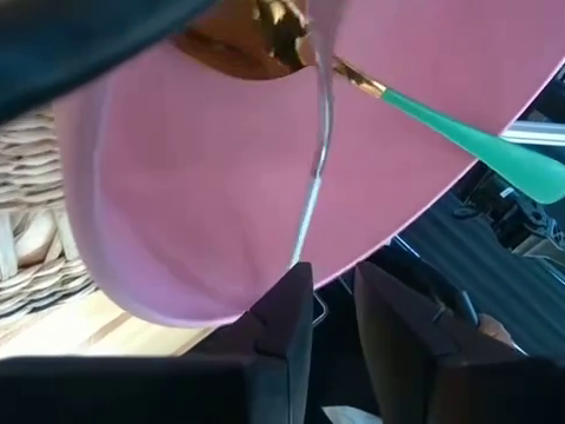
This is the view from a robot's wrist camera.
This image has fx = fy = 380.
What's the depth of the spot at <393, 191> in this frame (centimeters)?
15.0

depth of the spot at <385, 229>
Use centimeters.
14.7

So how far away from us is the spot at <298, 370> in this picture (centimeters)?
6.9

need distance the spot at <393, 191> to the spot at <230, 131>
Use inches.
2.7

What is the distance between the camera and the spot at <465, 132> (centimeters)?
13.2

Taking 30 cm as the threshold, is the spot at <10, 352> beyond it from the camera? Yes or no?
No

